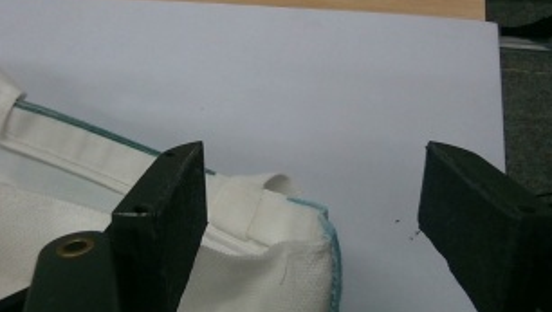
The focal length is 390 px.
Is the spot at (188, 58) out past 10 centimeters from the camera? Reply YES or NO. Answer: YES.
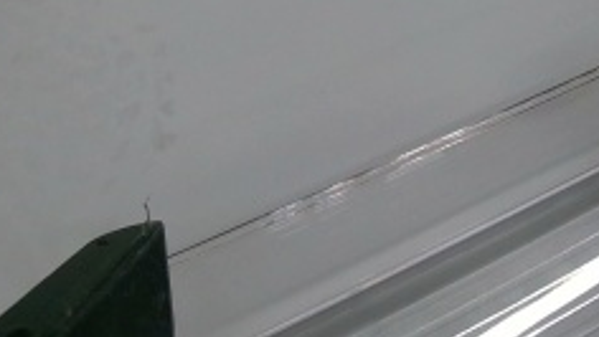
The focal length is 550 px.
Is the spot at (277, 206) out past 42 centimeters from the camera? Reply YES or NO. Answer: NO.
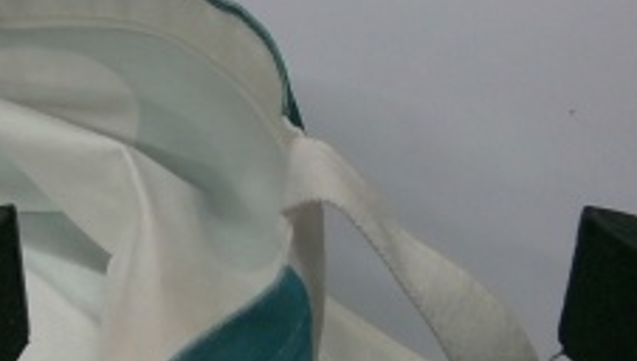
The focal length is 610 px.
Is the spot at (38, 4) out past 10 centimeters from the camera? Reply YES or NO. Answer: YES.
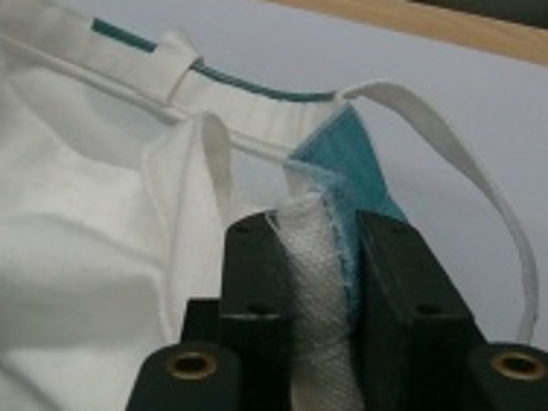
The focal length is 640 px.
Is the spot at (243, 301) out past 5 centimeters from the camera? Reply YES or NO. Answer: YES.
